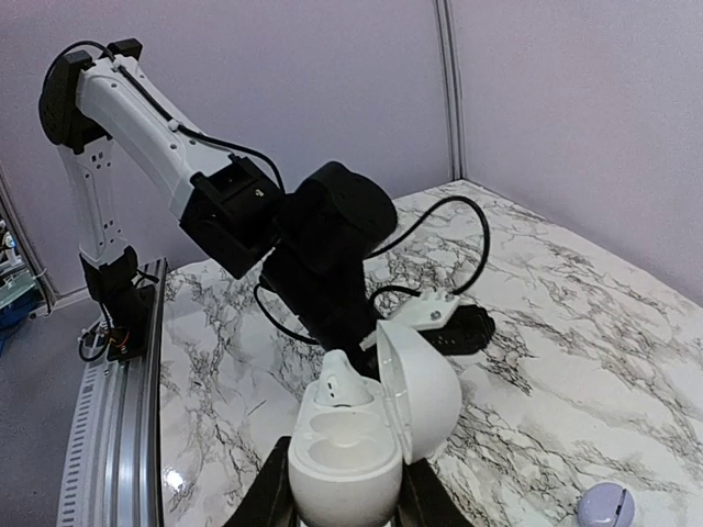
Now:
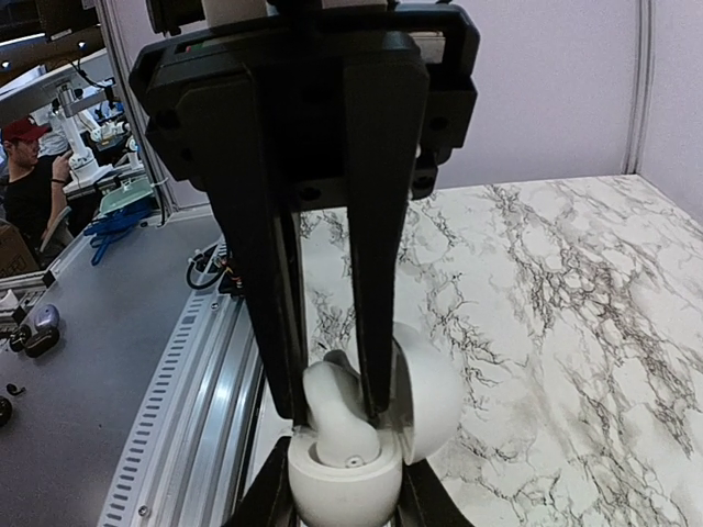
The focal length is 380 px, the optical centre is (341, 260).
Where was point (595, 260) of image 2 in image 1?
[421, 262]
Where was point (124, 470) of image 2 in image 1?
[63, 522]
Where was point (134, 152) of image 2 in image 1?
[11, 248]
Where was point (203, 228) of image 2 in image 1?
[85, 310]
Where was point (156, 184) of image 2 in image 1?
[37, 277]
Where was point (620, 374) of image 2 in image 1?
hidden
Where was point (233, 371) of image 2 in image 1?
[132, 423]
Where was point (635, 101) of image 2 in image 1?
[449, 116]
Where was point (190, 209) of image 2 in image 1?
[71, 294]
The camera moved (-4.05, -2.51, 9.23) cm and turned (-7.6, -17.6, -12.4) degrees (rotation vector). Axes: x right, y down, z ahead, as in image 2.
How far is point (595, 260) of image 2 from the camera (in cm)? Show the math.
In image 1: (421, 262)
Lens distortion: too large to triangulate
Depth ≈ 43.2 cm
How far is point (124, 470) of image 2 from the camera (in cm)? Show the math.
In image 1: (63, 522)
Lens distortion: too large to triangulate
Depth ≈ 28.7 cm
